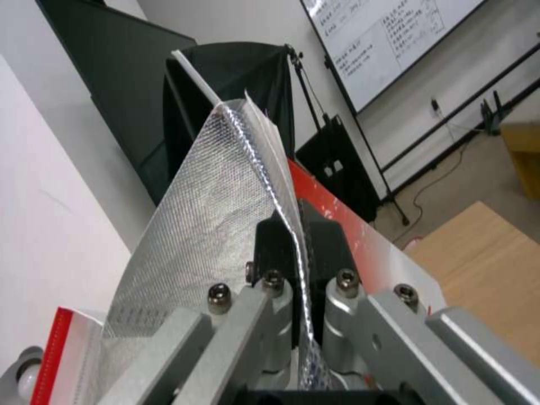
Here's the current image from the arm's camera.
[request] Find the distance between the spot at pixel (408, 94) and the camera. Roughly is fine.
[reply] Roughly 248 centimeters.
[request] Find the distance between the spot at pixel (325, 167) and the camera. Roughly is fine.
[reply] Roughly 267 centimeters.
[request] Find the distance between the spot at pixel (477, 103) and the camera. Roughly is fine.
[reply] Roughly 240 centimeters.
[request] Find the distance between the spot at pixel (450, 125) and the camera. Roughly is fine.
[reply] Roughly 246 centimeters.
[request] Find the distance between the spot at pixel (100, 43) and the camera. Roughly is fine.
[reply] Roughly 77 centimeters.
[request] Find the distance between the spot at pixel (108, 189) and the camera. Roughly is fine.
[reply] Roughly 84 centimeters.
